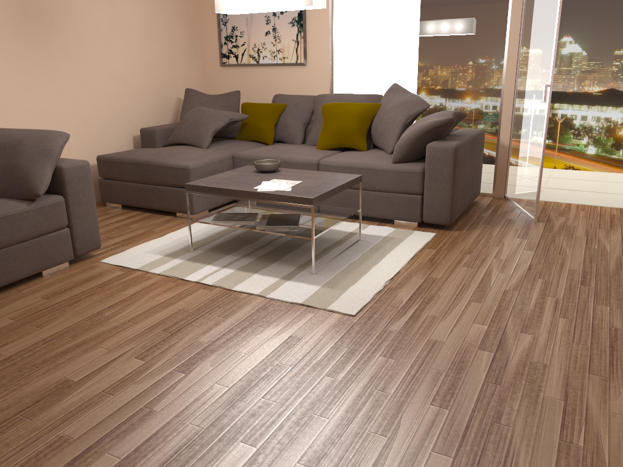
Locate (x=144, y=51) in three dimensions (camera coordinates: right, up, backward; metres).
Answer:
(-1.94, 2.11, -6.27)

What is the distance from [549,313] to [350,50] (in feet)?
13.4

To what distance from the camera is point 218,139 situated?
638cm

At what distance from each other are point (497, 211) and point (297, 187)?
7.86 feet

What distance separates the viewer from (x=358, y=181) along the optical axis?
429 cm

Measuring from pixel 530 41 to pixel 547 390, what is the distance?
12.4ft

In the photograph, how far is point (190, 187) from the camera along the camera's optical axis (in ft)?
13.4

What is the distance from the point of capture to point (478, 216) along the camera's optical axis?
5.15 meters

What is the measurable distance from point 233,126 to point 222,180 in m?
2.24

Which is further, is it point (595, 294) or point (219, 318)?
point (595, 294)

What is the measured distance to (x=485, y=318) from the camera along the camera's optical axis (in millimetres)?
3123

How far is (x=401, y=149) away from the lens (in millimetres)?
4769

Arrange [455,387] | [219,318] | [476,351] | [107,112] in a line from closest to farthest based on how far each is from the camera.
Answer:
[455,387] < [476,351] < [219,318] < [107,112]

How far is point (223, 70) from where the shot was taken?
7.03m

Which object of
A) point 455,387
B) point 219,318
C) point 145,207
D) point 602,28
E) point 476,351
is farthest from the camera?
point 602,28

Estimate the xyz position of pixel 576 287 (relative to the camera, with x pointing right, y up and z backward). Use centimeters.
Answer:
(173, -35, -352)

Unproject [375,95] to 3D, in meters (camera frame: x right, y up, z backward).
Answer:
(0.69, 1.49, -5.82)

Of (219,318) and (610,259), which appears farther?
(610,259)

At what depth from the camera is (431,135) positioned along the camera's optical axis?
4694 mm

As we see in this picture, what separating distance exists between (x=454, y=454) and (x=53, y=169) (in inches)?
128

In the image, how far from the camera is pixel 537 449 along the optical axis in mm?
2067

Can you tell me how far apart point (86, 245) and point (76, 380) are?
1759 millimetres

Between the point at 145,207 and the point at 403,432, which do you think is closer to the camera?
the point at 403,432
